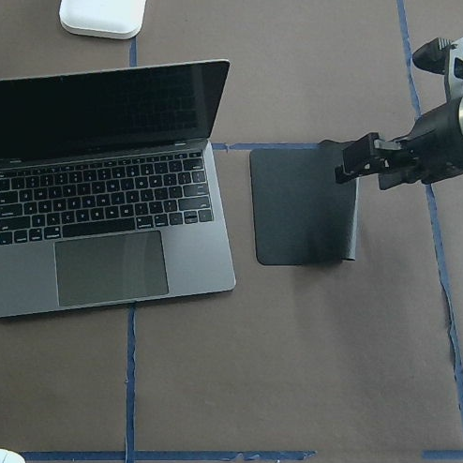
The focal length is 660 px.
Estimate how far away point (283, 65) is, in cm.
94.3
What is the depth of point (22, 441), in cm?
76.2
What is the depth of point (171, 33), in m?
0.968
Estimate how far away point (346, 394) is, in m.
0.786
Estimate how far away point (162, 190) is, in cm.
86.2
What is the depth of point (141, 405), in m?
0.775
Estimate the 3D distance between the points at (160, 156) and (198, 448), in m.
0.375
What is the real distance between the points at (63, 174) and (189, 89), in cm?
21.0
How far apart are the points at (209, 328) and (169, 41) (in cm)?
42.6
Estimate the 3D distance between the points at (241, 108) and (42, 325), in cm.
40.7
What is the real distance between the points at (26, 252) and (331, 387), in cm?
41.0
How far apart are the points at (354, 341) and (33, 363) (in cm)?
39.4
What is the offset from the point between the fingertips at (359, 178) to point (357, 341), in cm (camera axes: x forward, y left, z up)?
-0.2, 0.3, -20.1
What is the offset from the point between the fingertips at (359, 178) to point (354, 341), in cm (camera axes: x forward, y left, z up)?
-0.2, 0.6, -20.1
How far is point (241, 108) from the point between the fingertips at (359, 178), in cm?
20.5
